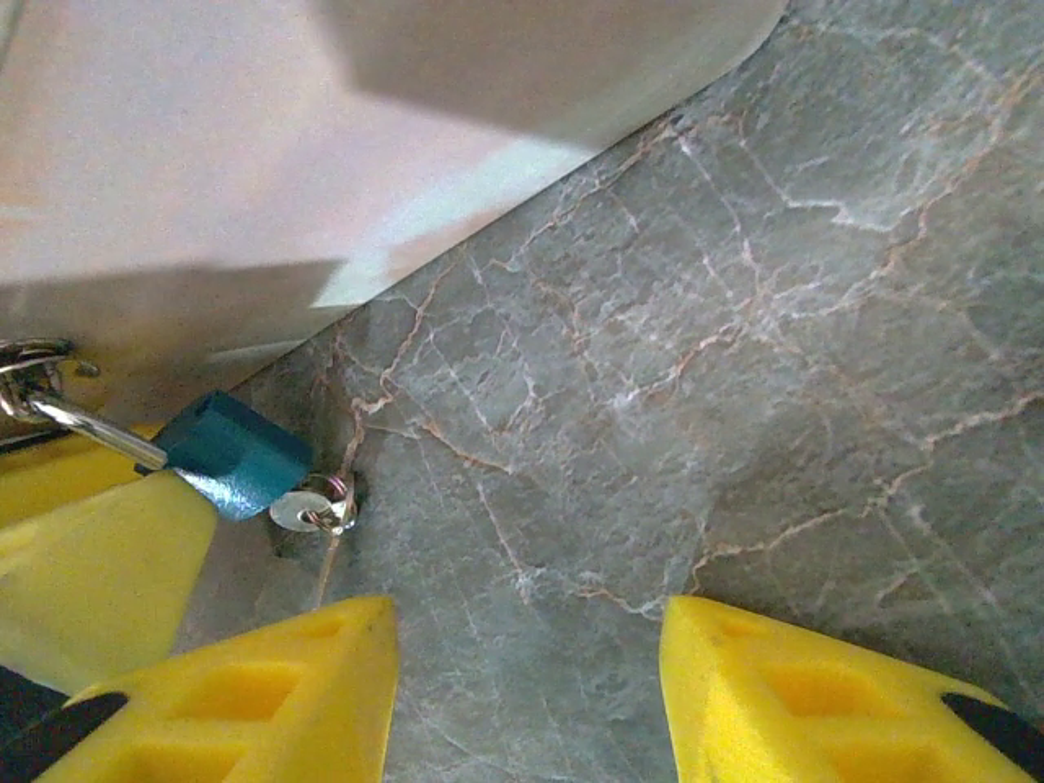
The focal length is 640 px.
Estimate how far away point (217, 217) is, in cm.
8.3
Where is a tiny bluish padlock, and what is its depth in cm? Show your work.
Pixel: (240, 460)
Opposite edges: (185, 409), (281, 495)
Span in the image = √((281 - 185)² + (495 - 409)²) = 129 px
Physical span ≈ 2.7 cm
Depth = focal length × physical span / span in the image = 640 × 2.7 / 129 = 13.4 cm
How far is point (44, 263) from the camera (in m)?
0.081
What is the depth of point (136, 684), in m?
0.066
